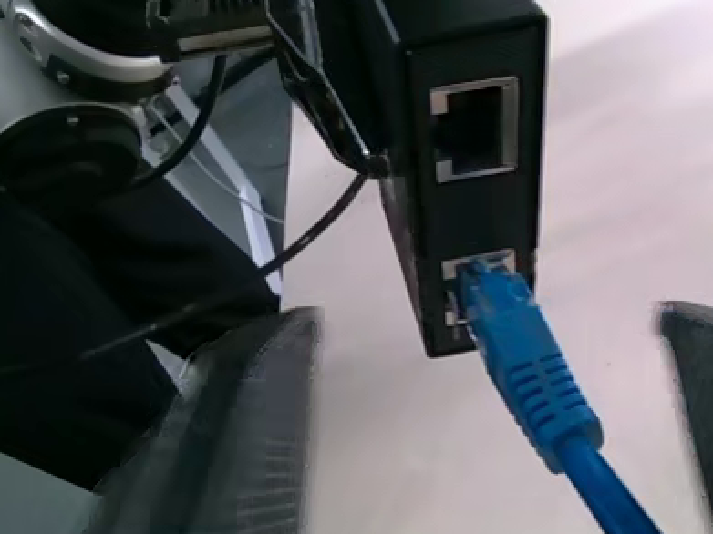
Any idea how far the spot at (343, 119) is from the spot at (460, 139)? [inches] Approximately 0.7in.
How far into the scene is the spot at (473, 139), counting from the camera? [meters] The camera is 0.106m from the spot at (473, 139).
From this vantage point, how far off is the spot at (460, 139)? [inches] Looks like 4.2in.
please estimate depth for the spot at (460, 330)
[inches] 5.1in from the camera.
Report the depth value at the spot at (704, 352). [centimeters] Close to 8.8cm.
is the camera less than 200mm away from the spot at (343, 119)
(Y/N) Y
